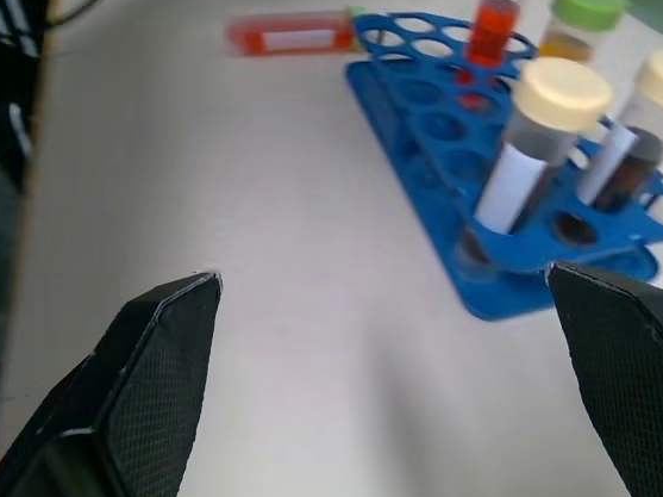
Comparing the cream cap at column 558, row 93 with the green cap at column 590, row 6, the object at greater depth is the green cap.
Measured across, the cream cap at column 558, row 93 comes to 32 millimeters.
